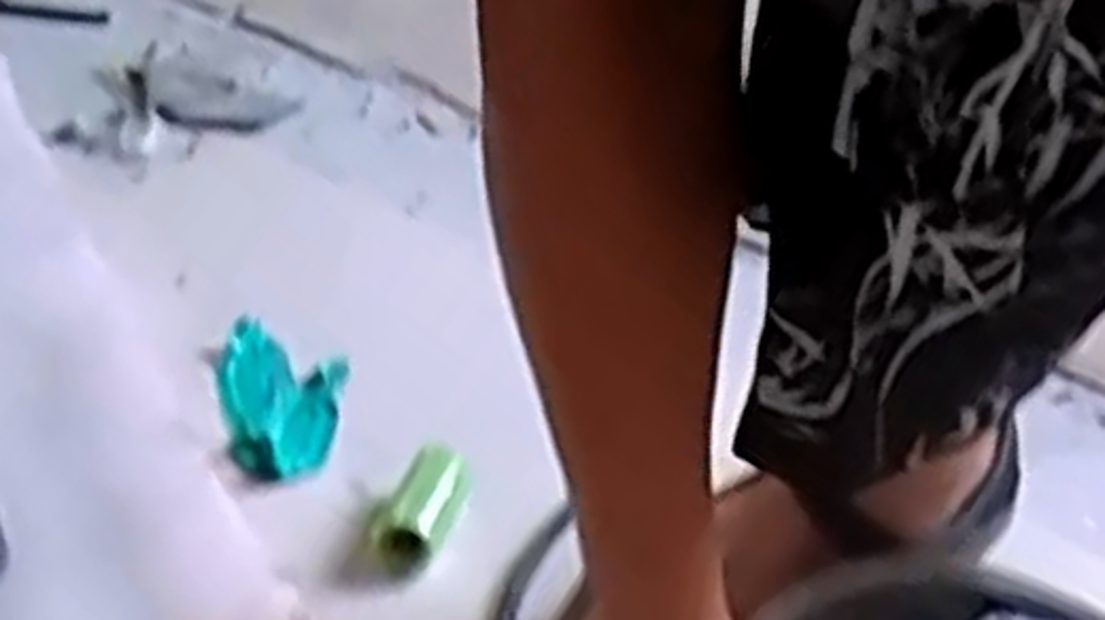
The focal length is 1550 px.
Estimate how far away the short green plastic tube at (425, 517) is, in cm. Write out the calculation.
Edges: (460, 454), (383, 565)
Physical size: about 6.2 cm
Size in the image = sqrt((460 - 383)^2 + (565 - 454)^2) = 135 px
Distance = focal length * physical size / size in the image = 1550 * 6.2 / 135 = 71.2 cm
